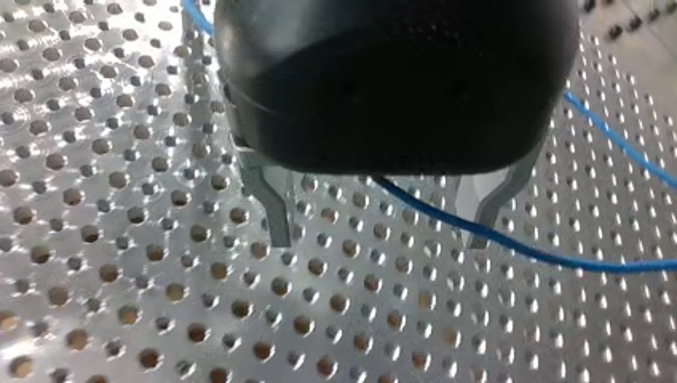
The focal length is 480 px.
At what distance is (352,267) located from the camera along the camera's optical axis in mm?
235

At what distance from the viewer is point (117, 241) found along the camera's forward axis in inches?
8.39

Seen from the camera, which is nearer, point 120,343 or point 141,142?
point 120,343

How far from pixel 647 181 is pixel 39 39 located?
0.367m

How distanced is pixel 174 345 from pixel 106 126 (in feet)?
0.367

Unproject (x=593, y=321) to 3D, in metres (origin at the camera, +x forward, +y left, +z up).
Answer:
(0.257, -0.131, -0.061)

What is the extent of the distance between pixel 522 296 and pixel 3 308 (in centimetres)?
23.5

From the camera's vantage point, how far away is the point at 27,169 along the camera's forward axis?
0.710 ft

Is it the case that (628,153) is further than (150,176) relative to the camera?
Yes

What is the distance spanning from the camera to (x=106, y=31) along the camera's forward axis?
261 millimetres

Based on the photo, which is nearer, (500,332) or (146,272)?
(146,272)

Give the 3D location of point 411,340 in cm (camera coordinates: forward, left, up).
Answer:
(22.6, -3.1, -6.2)

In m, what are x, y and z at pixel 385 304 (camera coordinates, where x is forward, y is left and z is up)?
(0.231, -0.020, -0.046)

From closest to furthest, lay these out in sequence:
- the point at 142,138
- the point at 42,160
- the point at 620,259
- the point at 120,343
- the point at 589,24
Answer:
1. the point at 120,343
2. the point at 42,160
3. the point at 142,138
4. the point at 620,259
5. the point at 589,24

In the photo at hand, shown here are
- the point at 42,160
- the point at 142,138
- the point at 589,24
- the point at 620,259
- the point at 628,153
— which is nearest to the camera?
the point at 42,160

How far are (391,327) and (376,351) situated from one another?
0.046ft

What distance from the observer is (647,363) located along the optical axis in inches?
10.09

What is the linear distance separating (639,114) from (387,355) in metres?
0.265

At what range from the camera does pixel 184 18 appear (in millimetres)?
279

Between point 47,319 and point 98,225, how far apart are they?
0.043m

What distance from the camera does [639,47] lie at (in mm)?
385

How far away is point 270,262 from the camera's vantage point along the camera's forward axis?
8.90 inches

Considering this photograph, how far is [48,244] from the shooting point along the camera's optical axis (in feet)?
0.672
